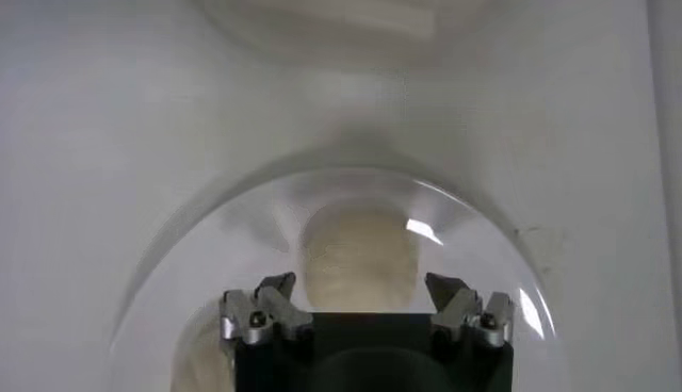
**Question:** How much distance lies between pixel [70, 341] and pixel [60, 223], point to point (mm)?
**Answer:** 78 mm

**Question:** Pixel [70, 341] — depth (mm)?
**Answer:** 227 mm

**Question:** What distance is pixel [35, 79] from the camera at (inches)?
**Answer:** 9.5 in

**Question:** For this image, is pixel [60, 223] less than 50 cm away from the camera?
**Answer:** yep

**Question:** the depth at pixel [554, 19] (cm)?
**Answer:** 29.5 cm

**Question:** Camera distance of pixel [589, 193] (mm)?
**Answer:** 287 mm

